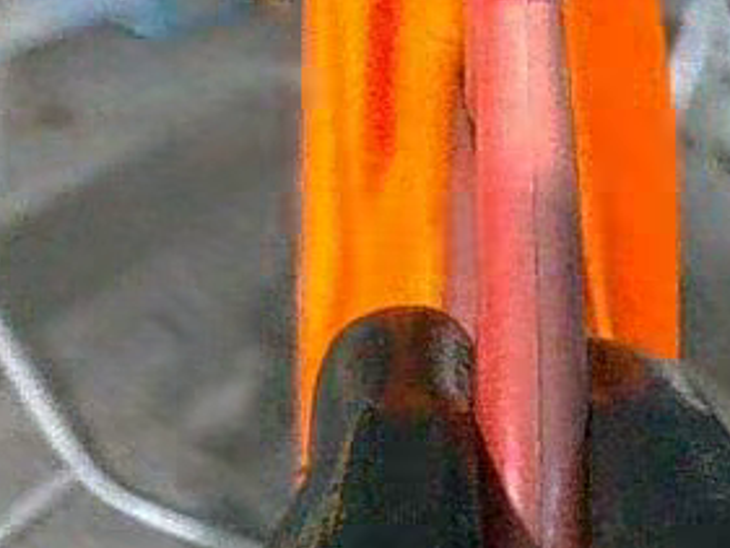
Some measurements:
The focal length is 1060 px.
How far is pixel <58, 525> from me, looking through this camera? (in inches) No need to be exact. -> 44 in.
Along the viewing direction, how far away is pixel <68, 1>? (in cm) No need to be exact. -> 50 cm.
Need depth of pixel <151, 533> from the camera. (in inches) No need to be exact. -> 43 in.
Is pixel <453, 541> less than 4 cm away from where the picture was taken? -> Nope.
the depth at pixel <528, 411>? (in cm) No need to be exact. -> 7 cm.
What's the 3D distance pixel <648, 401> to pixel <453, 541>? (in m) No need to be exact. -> 0.02 m.
